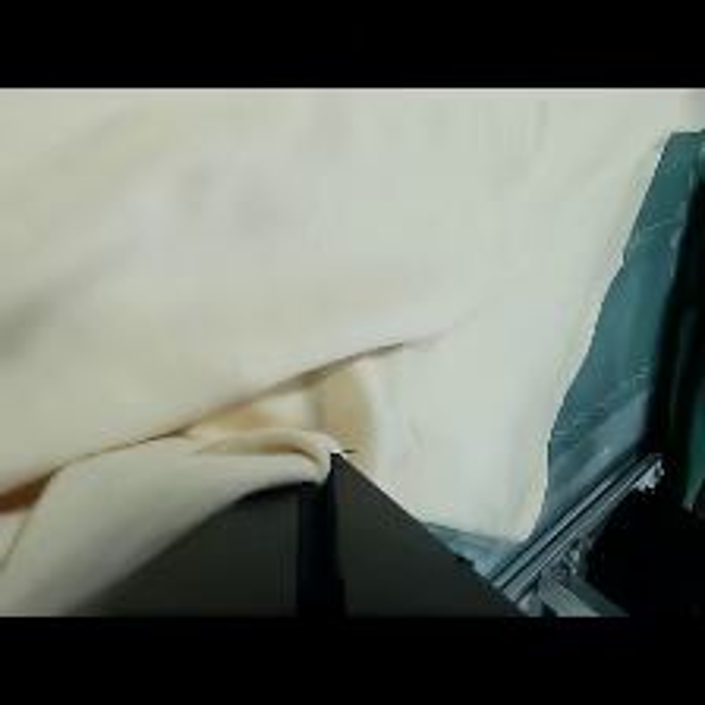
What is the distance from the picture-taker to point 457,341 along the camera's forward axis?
313 mm

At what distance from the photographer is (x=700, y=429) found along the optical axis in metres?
0.57

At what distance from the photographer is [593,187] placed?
37.0 cm

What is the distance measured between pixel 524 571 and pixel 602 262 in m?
0.19

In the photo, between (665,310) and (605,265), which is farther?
(665,310)

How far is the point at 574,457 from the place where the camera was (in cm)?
47.4

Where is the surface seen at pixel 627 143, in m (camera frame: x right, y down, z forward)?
(0.152, -0.113, 0.385)

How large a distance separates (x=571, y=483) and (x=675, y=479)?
0.15 meters

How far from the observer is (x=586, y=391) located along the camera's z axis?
1.496 ft

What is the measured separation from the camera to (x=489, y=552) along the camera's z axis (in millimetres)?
414

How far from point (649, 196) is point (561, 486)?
0.594 feet

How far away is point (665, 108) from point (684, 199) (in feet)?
0.30

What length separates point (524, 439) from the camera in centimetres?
38.7

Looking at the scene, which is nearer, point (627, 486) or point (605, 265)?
point (605, 265)

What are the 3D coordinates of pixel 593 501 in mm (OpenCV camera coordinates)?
(182, 94, 519)

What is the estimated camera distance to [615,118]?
367mm

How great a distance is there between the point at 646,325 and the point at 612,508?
131 millimetres

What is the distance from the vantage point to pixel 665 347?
549mm

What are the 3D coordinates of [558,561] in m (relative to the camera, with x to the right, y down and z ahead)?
(0.150, 0.128, 0.492)

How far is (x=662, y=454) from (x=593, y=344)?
0.21 m
